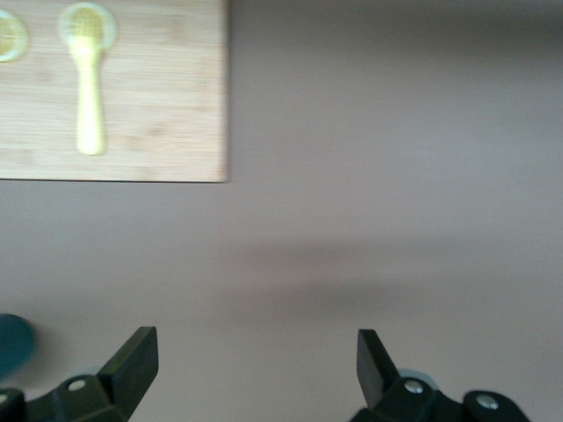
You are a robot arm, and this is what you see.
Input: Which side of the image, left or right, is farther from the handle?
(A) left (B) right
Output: B
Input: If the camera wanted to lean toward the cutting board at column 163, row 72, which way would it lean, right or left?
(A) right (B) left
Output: B
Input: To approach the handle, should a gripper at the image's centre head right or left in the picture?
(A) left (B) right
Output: A
